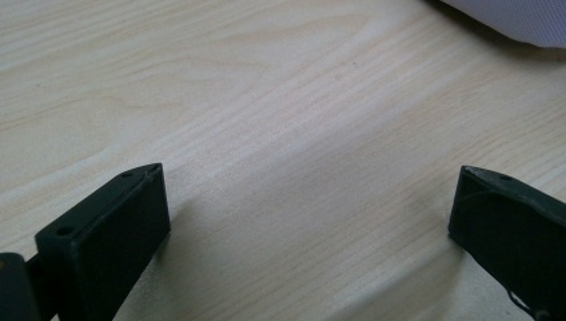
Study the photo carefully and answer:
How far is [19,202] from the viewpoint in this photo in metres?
0.103

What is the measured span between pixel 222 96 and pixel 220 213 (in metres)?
0.050

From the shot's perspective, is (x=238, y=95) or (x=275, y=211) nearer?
(x=275, y=211)

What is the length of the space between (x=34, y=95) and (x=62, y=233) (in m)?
0.102

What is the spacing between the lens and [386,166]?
109 millimetres

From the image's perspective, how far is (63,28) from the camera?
0.459 ft

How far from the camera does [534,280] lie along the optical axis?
6.3 centimetres

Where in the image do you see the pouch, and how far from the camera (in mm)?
(514, 16), 119 mm

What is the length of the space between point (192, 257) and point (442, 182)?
0.092 metres

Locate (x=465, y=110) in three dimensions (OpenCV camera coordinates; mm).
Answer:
(77, -21, 120)

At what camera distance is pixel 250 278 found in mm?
92

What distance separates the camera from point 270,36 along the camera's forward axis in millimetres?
137

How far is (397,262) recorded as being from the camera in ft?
0.310

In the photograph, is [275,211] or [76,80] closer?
[275,211]

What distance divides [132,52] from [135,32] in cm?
1.3

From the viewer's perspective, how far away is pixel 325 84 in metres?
0.125

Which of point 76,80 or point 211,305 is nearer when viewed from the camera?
point 211,305

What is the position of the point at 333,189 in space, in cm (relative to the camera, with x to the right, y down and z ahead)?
(1.9, 1.1, 10.5)
